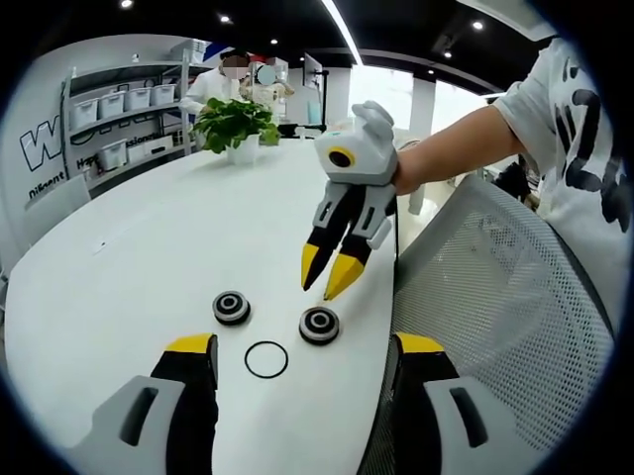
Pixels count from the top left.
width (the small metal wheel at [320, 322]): 0.042 m.
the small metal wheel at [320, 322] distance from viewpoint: 0.210 m.
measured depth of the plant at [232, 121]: 0.669 m.
